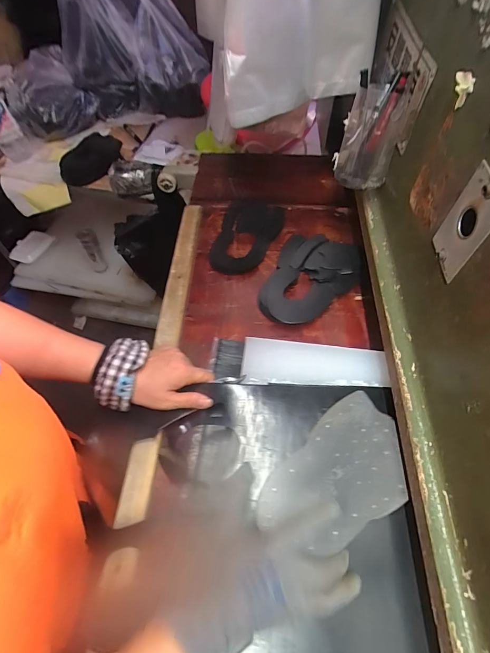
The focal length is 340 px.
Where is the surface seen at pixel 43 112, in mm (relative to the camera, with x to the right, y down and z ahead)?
(-627, -666, 1065)

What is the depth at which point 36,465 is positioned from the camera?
0.23 meters

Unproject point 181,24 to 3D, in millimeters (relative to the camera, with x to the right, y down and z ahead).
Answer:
(-192, -915, 1035)

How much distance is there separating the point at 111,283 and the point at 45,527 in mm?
1264

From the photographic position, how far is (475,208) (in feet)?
0.97

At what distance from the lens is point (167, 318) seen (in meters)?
0.51

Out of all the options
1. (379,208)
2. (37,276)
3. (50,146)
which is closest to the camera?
(379,208)

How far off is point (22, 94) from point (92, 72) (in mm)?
228

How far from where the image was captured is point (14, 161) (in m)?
1.10

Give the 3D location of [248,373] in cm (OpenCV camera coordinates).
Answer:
(0.4, 6.2, 44.7)

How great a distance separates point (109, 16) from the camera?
3.223 feet

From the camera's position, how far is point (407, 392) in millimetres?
378

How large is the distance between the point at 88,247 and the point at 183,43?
740 mm

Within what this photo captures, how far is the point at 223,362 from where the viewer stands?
19.39 inches

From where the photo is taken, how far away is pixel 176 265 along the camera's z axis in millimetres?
576

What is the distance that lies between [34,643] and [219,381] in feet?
0.91

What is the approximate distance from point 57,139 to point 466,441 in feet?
4.51

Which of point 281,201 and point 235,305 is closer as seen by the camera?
point 235,305

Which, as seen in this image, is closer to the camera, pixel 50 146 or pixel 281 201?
pixel 281 201

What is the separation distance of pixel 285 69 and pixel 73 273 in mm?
1174

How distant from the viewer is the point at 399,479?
360mm

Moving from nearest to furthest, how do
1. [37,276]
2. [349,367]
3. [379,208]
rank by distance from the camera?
[349,367] < [379,208] < [37,276]

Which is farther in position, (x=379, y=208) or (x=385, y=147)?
(x=379, y=208)
